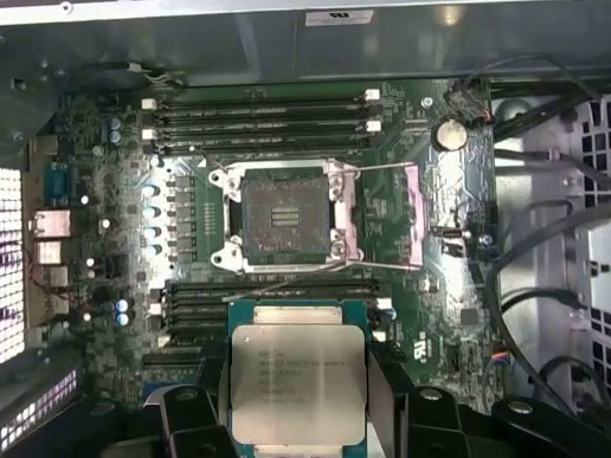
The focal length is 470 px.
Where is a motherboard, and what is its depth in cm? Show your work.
Position in the image: (336, 191)
Endpoints: (68, 244), (494, 244)
Size in pixels = 494 - 68 = 426 px
Actual size ≈ 28.7 cm
Depth = focal length · actual size / size in pixels = 470 · 28.7 / 426 = 31.7 cm
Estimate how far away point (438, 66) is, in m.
0.297
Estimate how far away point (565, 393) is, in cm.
32.4
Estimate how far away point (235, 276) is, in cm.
32.1
